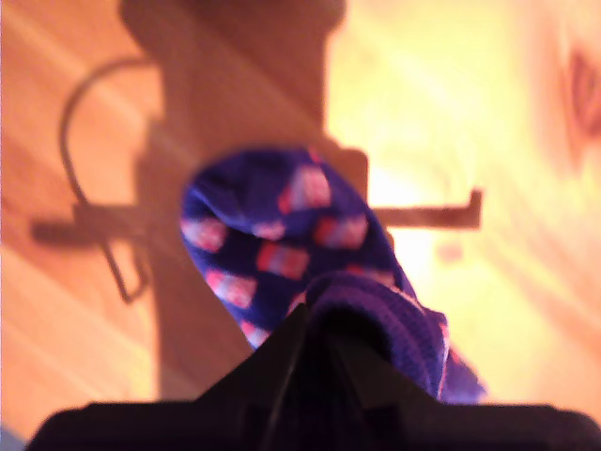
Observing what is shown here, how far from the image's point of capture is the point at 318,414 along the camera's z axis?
10.5 centimetres

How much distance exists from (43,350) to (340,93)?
0.196 metres

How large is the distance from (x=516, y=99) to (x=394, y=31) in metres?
0.060

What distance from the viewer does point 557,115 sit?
187 mm

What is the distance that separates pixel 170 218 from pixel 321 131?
82 mm

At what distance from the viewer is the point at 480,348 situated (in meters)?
0.212

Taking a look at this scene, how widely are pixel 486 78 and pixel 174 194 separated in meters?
0.148

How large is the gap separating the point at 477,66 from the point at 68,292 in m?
0.218

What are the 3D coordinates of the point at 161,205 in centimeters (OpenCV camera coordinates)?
(-6.8, -0.9, 20.2)

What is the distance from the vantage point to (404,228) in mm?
200

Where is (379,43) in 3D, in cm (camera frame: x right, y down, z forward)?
(3.1, -7.8, 18.3)

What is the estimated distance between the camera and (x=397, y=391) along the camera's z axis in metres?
0.081

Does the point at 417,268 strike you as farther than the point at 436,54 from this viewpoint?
Yes

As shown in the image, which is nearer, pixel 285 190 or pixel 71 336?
pixel 285 190

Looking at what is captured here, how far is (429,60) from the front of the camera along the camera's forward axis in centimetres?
18.4

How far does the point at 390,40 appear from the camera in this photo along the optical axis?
183mm

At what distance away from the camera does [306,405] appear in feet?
0.347

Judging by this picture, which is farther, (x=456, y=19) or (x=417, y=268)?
(x=417, y=268)

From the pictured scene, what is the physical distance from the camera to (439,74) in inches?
7.29

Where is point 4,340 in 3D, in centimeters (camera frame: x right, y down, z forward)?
(-15.5, 5.9, 21.9)

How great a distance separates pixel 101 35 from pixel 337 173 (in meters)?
0.118
